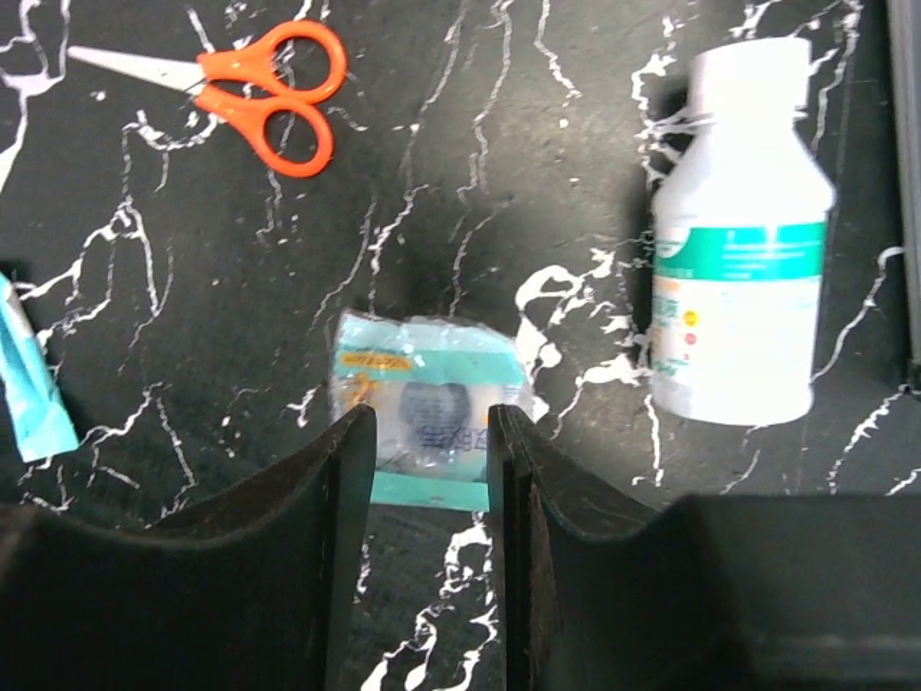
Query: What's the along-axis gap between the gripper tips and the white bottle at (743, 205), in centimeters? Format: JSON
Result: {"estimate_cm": 3.7}
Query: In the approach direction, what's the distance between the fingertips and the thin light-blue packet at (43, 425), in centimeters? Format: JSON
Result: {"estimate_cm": 3.5}
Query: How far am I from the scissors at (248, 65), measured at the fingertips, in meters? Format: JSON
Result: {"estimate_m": 0.127}
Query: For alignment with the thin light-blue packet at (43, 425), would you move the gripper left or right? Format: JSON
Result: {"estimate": "left"}
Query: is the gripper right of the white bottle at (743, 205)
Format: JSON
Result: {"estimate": false}
